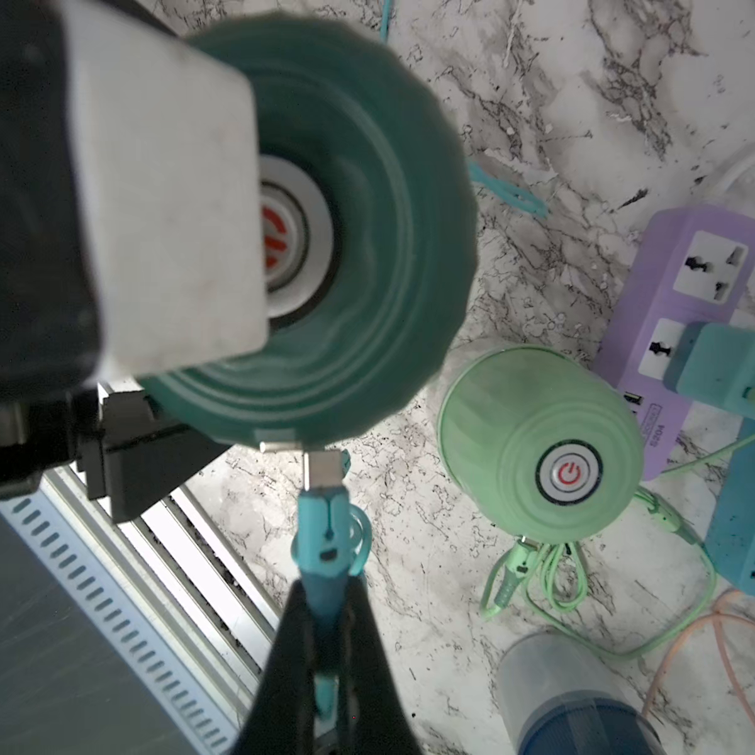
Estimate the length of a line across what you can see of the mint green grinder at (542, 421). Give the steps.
Real size: about 7.9 cm
Opposite edges: (487, 516), (576, 364)
Size in the image = sqrt((576 - 487)^2 + (516 - 364)^2) = 176 px
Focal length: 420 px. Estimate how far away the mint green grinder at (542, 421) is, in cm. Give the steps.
Depth = focal length * real size / size in the image = 420 * 7.9 / 176 = 18.9 cm
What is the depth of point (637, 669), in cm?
33.6
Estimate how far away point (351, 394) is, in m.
0.081
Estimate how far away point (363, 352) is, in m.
0.079
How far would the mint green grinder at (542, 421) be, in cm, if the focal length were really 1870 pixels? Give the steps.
Depth = focal length * real size / size in the image = 1870 * 7.9 / 176 = 83.9 cm
